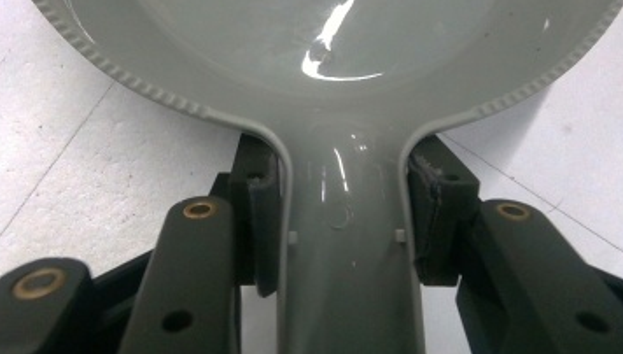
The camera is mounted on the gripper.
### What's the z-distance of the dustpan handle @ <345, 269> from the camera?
0.084 m

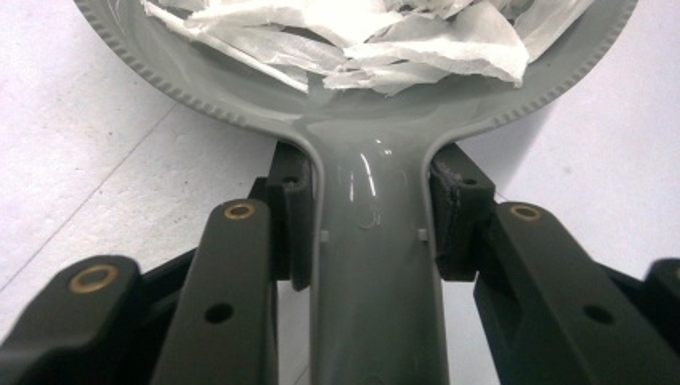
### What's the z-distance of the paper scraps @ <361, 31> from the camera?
0.111 m

